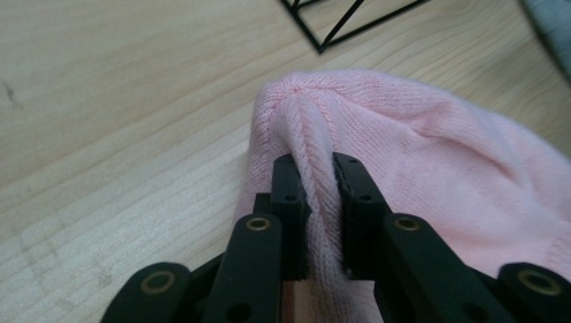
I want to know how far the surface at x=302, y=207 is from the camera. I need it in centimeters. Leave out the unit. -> 8.0
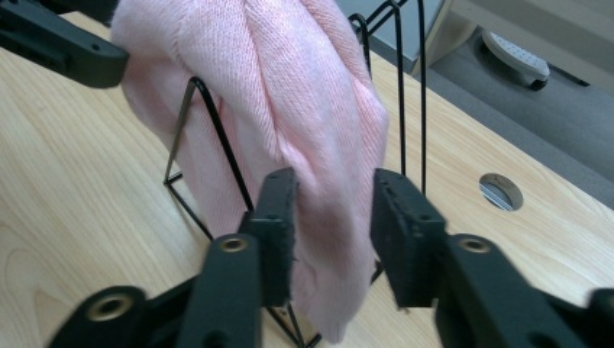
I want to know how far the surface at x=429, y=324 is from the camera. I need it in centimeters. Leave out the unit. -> 25.1
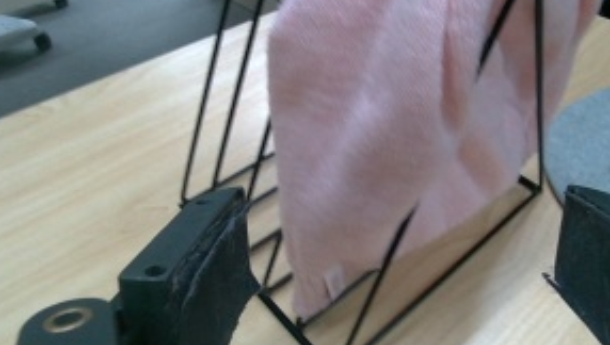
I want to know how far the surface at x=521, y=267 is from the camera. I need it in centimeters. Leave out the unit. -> 26.4
